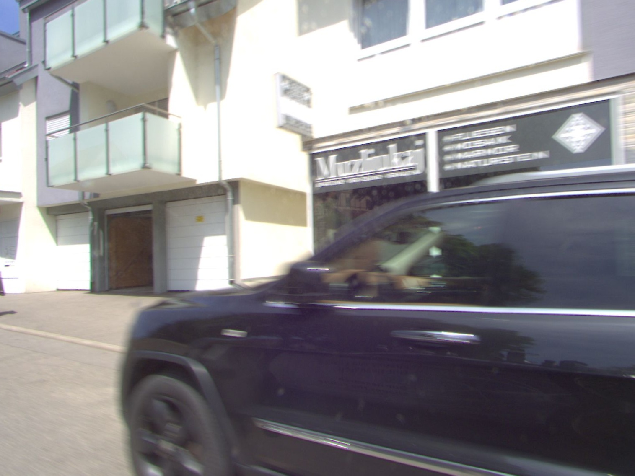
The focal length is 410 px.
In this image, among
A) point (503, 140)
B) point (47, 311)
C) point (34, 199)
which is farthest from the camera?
point (34, 199)

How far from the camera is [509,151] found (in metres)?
5.34

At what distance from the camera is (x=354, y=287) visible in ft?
7.77

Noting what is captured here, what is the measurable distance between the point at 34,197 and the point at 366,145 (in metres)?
11.4

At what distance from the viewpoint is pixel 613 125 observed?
15.5 ft

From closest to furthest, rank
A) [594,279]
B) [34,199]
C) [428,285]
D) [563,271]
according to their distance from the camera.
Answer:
[563,271] < [594,279] < [428,285] < [34,199]

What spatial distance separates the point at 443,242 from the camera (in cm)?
308

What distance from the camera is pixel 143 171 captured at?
28.6 feet

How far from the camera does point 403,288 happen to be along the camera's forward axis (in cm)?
291

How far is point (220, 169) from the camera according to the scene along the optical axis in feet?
30.4

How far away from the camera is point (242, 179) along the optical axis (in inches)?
366

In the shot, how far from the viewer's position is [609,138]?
15.6 feet

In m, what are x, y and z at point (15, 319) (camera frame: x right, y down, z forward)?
(-5.87, 1.53, 8.40)

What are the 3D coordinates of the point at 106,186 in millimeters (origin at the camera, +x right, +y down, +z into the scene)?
(-5155, -1218, 10456)

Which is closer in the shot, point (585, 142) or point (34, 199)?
point (585, 142)

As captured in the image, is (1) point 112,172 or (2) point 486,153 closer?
(2) point 486,153

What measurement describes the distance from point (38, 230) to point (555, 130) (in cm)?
1408

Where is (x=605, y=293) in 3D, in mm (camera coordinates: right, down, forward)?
(1852, 346, 2534)

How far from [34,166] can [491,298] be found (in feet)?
47.0

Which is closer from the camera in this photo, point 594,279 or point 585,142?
point 594,279

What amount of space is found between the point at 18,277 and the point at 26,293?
1001 millimetres

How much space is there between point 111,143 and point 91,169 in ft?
2.89

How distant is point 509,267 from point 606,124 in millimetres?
4521
